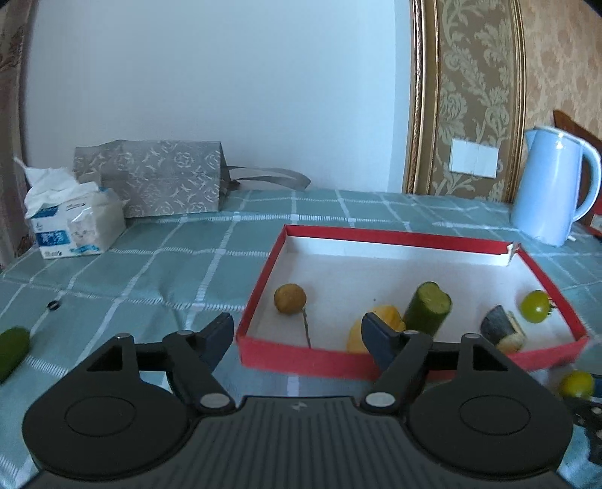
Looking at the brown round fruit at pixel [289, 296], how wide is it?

I'd say 2.7 centimeters.

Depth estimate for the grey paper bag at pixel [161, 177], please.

41.5 centimeters from the camera.

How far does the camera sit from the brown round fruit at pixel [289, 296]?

The brown round fruit at pixel [289, 296] sits about 23.4 centimeters away.

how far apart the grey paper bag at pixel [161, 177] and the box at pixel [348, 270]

They're about 33.2 centimeters apart.

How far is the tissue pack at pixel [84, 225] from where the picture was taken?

Around 29.6 centimeters.

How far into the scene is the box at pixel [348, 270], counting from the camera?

30.6 centimeters or so.

